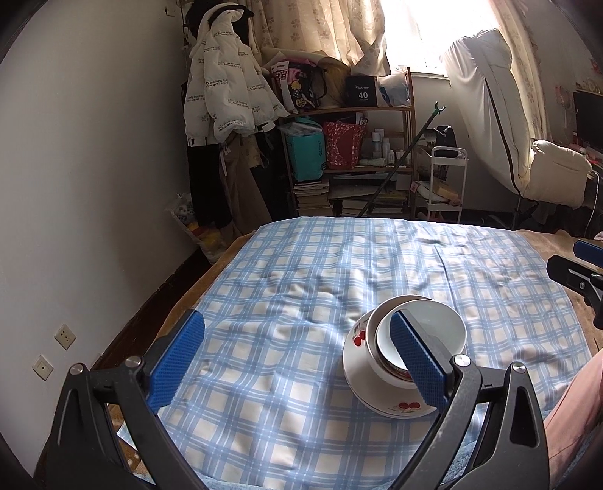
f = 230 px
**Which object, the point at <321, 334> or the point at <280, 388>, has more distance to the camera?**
The point at <321, 334>.

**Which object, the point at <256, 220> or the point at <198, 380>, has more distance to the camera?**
The point at <256, 220>.

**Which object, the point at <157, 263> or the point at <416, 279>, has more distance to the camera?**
The point at <157, 263>.

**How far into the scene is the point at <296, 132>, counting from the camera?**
Around 105.0cm.

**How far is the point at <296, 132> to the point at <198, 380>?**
Around 108.1cm.

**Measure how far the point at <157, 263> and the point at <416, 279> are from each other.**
Around 120.0cm.

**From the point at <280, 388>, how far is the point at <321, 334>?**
Around 11.5cm.

